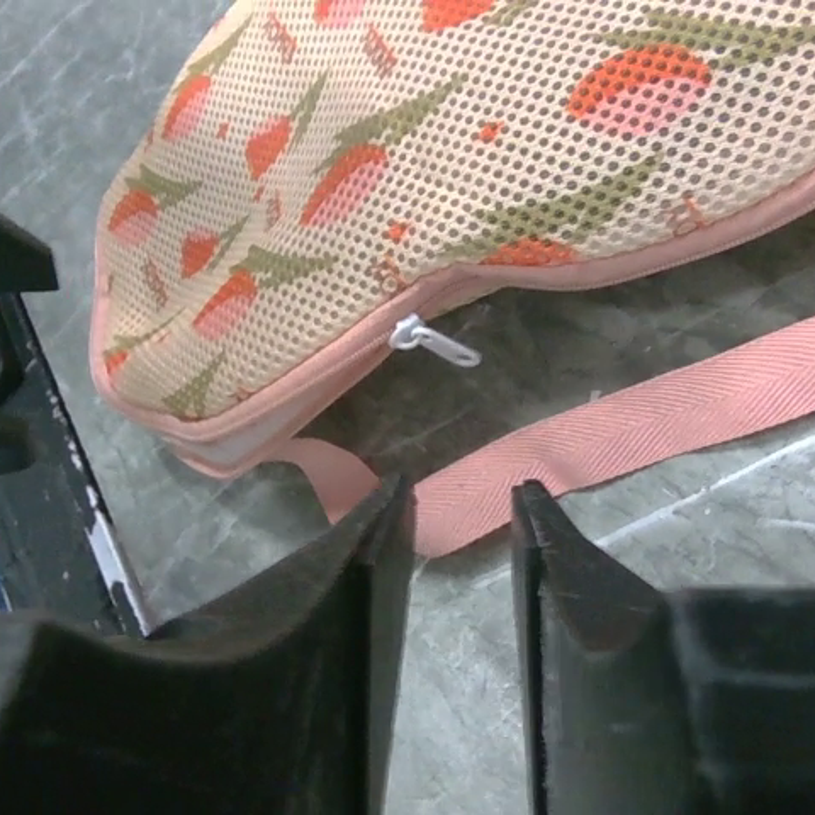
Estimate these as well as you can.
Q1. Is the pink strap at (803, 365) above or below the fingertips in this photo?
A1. above

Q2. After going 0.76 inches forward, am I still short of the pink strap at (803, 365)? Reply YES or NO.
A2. YES

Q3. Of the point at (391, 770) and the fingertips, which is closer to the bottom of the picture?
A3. the point at (391, 770)

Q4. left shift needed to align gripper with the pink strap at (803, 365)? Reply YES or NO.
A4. NO

